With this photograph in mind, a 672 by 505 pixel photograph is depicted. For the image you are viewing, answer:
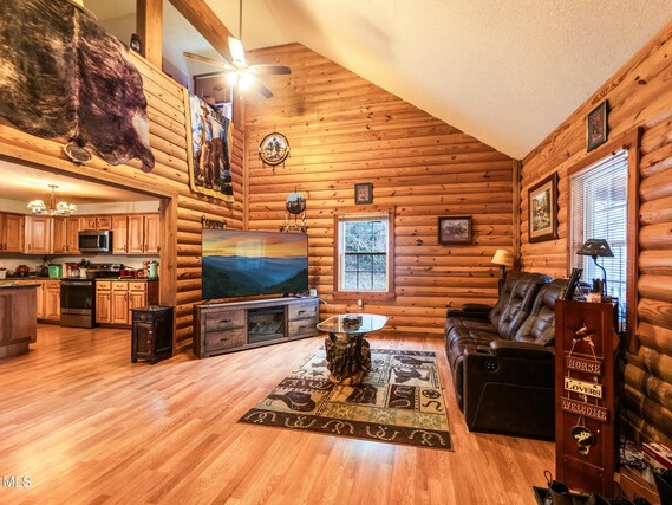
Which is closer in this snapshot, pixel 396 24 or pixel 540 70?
pixel 540 70

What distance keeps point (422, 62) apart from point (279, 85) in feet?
10.3

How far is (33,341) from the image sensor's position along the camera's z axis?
14.3ft

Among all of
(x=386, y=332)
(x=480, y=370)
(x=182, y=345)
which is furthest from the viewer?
(x=386, y=332)

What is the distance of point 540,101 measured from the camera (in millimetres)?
3062

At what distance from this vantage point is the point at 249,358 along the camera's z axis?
398 cm

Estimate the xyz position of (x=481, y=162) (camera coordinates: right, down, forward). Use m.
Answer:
(2.40, -1.48, 4.92)

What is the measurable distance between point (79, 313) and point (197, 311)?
3499mm

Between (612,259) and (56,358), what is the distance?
6243mm

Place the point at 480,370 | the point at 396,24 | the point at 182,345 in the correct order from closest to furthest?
1. the point at 480,370
2. the point at 396,24
3. the point at 182,345

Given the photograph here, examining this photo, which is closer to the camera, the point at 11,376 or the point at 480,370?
the point at 480,370

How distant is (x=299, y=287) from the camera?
507 cm

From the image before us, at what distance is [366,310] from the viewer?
533 centimetres

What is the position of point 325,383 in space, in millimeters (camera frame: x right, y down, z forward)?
(-100, 1335, 3110)

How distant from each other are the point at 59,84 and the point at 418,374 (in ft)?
14.8

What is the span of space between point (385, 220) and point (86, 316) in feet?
19.0

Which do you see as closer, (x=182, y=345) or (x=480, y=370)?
(x=480, y=370)

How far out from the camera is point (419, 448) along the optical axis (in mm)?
2053

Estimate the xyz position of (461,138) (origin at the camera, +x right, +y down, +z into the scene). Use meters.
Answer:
(2.10, -1.89, 5.00)

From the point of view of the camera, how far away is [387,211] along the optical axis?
5277 millimetres

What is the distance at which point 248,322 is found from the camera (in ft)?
14.7

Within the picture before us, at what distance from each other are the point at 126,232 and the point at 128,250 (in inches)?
13.6

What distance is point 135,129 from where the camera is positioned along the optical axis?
3673mm
